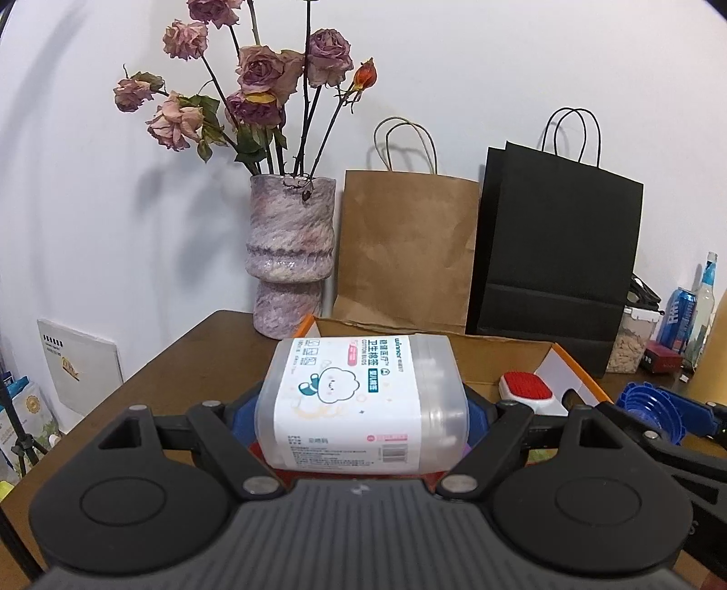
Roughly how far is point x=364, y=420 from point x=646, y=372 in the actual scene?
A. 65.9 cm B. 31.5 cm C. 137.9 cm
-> A
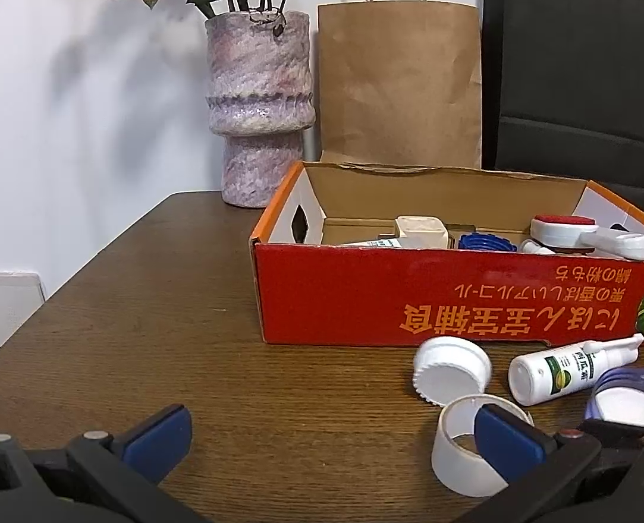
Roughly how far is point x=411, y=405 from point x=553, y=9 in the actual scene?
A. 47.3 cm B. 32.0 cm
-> A
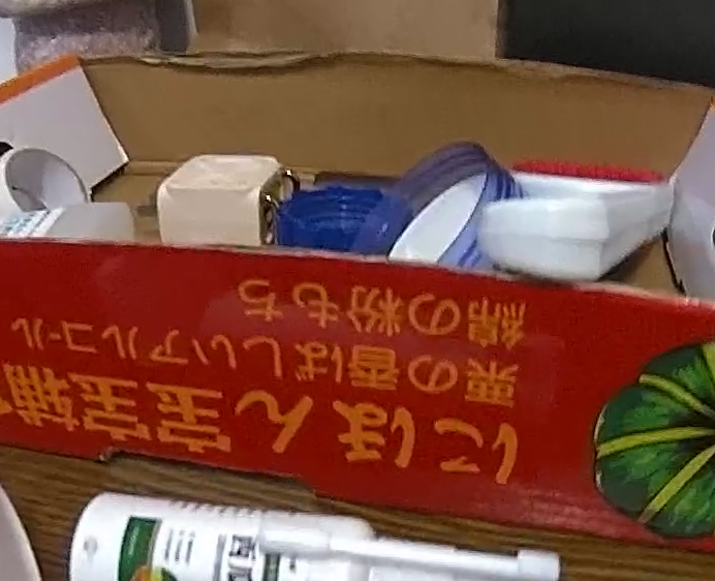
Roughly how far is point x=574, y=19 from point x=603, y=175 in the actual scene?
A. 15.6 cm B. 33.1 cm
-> A
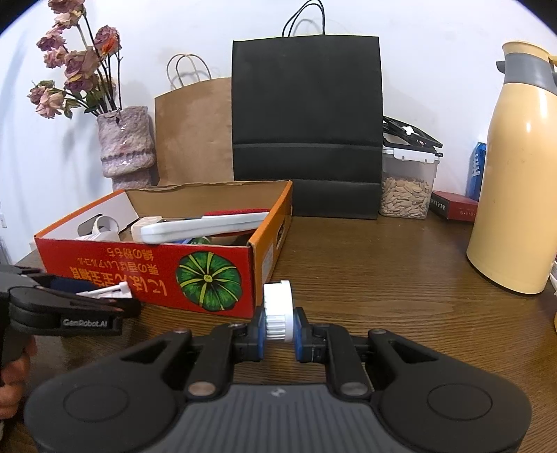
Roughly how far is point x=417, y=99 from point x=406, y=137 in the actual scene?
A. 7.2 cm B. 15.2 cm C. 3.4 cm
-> B
